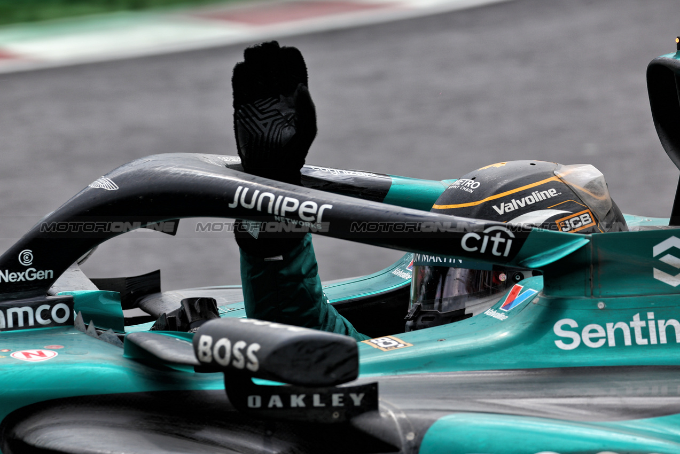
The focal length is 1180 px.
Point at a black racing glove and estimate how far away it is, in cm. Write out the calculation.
Location: (272, 130)
Edges: (266, 257), (274, 40)
Size in pixels = sqrt((274 - 266)^2 + (257 - 40)^2) = 217 px
True size ≈ 28.3 cm
Depth = focal length * true size / size in pixels = 1180 * 28.3 / 217 = 153.9 cm
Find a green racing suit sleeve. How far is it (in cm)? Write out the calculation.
Location: (291, 291)
Edges: (241, 259), (368, 338)
Size in pixels = sqrt((368 - 241)^2 + (338 - 259)^2) = 150 px
True size ≈ 20.6 cm
Depth = focal length * true size / size in pixels = 1180 * 20.6 / 150 = 162.1 cm
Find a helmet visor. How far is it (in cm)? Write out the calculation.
Location: (457, 288)
Edges: (411, 288), (507, 288)
Size in pixels = 507 - 411 = 96 px
True size ≈ 13.7 cm
Depth = focal length * true size / size in pixels = 1180 * 13.7 / 96 = 168.4 cm
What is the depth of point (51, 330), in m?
1.504
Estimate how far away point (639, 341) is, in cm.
140.9
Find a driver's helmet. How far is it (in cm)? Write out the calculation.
Location: (508, 206)
Edges: (406, 318), (593, 167)
Size in pixels = sqrt((593 - 406)^2 + (318 - 167)^2) = 240 px
True size ≈ 33.9 cm
Depth = focal length * true size / size in pixels = 1180 * 33.9 / 240 = 166.7 cm
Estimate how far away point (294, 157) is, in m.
1.543
